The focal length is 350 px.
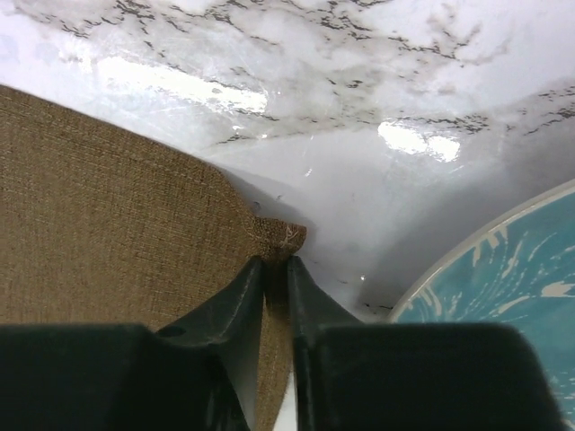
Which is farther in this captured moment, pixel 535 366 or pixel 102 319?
pixel 102 319

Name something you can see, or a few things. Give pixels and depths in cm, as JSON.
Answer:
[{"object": "napkin", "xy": [108, 197], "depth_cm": 15.5}]

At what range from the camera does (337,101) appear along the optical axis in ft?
0.425

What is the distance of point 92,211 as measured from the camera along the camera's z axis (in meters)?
0.158

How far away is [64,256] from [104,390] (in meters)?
0.166

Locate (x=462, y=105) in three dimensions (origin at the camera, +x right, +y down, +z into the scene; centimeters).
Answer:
(6.1, -4.0, 12.4)

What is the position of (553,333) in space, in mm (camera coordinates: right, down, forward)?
(102, 45, 134)

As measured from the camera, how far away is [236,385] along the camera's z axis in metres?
0.075

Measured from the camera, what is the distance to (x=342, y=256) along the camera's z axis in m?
0.149

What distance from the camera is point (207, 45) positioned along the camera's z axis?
0.426 ft

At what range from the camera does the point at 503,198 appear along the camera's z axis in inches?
5.20

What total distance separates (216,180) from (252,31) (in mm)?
58

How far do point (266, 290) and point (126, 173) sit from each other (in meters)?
0.079

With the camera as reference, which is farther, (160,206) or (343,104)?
(160,206)

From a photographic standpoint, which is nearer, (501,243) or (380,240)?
(501,243)

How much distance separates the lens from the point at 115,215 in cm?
15.7

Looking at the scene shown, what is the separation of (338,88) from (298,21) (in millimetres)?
27

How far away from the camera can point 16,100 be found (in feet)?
0.481
